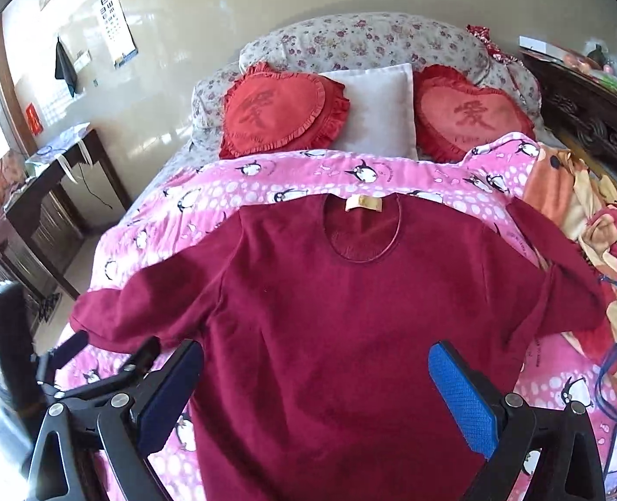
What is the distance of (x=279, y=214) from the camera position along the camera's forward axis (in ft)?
1.129

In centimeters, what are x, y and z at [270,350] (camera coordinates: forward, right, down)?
(26.9, -4.1, 10.5)

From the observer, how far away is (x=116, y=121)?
1172 millimetres

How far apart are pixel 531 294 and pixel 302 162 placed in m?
0.400

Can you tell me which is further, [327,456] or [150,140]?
[150,140]

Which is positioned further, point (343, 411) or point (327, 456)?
point (343, 411)

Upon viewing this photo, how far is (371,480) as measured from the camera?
0.164 m

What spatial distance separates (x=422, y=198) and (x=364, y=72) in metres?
0.606

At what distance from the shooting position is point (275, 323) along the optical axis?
28.1 centimetres

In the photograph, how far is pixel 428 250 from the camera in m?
0.274

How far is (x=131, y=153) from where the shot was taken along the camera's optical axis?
134.2cm

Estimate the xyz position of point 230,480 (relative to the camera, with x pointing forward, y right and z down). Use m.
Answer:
(0.180, -0.077, 0.221)

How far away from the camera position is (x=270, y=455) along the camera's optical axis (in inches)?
7.64

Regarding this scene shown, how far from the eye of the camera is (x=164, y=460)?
20.2 centimetres

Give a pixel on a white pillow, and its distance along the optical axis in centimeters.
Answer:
[376, 110], 65.5 centimeters

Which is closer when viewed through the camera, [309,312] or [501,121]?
[309,312]

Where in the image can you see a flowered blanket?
(615, 241)

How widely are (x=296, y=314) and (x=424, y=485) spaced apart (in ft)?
0.727

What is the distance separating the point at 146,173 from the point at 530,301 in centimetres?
188.3
